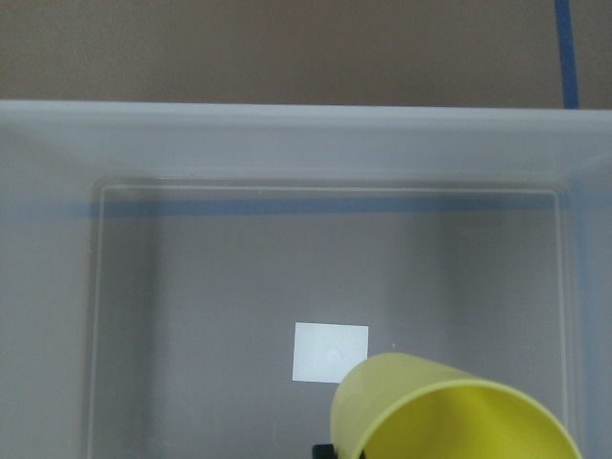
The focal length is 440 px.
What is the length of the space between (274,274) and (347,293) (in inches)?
1.79

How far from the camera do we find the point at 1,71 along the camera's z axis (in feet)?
0.910

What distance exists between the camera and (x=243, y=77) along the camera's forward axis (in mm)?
280

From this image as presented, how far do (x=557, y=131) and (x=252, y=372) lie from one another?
0.205m

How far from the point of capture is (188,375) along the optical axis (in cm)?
26.4

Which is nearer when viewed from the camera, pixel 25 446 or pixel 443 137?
pixel 443 137

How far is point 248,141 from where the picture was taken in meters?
0.222

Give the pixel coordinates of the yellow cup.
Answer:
[449, 411]

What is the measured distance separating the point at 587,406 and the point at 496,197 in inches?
5.31

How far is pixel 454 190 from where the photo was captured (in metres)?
0.277

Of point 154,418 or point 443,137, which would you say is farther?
point 154,418

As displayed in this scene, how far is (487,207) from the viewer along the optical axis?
0.907 feet

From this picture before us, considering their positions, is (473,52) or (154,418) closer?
(154,418)

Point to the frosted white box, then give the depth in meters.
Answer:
(306, 142), 0.221 meters

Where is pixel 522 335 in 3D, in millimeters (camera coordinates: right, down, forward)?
(131, 63, 270)

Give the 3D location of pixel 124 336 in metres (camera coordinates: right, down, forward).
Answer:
(-0.108, 0.062, 0.265)

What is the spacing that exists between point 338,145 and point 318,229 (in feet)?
0.212

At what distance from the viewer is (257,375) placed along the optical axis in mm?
265

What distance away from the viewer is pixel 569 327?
27.1 centimetres
